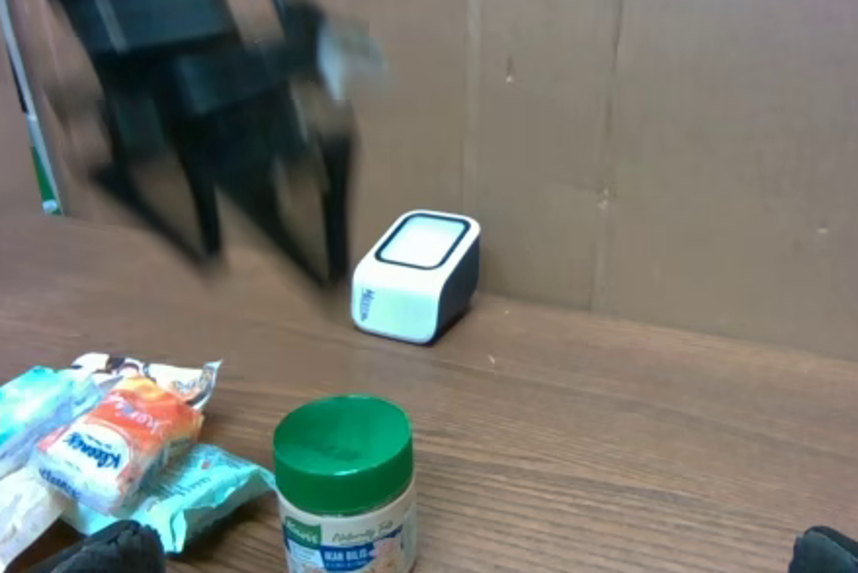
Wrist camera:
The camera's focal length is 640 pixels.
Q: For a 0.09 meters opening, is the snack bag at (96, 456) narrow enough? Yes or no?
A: Yes.
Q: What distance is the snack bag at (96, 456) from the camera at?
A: ~0.319 meters.
